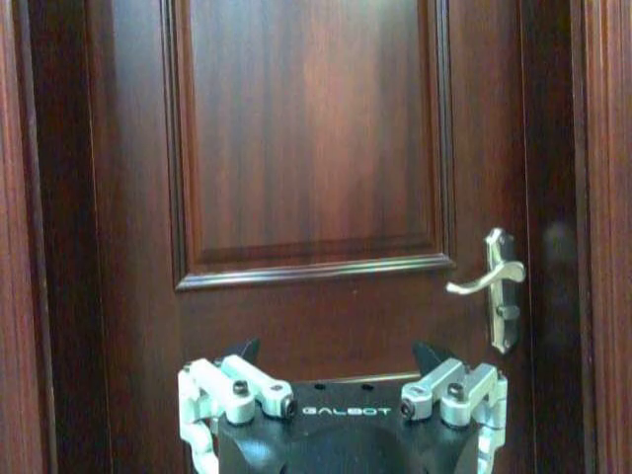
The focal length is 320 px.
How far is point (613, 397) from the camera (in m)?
0.424
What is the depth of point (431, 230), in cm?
53.8
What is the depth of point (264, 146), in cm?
54.1
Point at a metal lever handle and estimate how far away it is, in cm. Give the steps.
Location: (508, 271)
Opposite edges: (445, 287), (524, 269)
Apparent size = √((524 − 445)² + (287 − 269)²) = 81 px
Real size ≈ 12.0 cm
Distance = focal length × real size / apparent size = 320 × 12.0 / 81 = 47.4 cm
